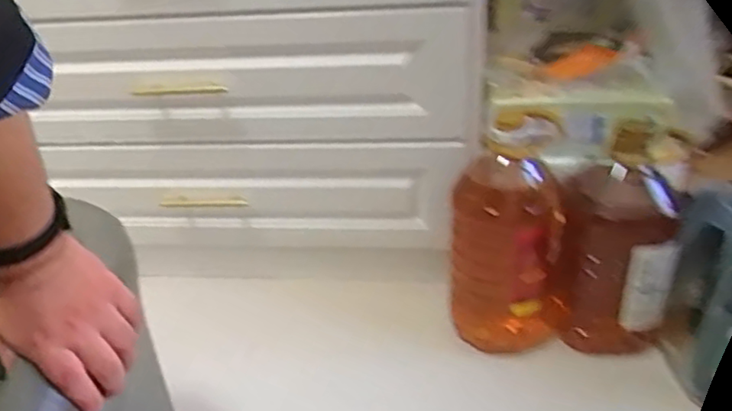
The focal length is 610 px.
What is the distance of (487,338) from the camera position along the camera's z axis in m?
0.951

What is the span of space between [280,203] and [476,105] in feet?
1.157

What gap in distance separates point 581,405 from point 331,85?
57.8cm

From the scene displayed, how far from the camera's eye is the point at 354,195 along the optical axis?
3.254 feet

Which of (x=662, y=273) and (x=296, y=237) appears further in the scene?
(x=296, y=237)

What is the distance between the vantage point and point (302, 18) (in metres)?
0.849

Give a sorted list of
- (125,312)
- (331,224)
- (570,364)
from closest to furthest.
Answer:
(125,312), (570,364), (331,224)

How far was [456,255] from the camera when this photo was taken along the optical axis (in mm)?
855

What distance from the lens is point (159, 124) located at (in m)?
0.964

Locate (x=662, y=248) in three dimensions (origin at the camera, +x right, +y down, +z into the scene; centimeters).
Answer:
(38.2, 5.6, 79.0)

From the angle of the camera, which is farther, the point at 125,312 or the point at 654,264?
the point at 654,264

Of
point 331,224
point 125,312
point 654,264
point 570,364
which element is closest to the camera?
point 125,312

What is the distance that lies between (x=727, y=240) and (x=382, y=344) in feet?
1.712

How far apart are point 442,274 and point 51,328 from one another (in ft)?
2.132

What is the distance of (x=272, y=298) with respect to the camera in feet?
3.513

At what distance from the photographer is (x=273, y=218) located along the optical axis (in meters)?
1.028

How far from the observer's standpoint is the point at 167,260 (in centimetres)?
110.0

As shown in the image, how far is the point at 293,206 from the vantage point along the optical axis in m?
1.013

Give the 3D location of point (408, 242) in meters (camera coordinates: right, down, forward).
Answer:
(0.070, 0.061, 1.015)

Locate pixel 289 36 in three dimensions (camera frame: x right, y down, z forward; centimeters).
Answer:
(-11.0, -24.2, 87.4)

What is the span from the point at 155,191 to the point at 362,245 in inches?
14.15

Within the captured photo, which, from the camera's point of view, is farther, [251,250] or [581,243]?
[251,250]

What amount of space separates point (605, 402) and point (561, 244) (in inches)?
9.55
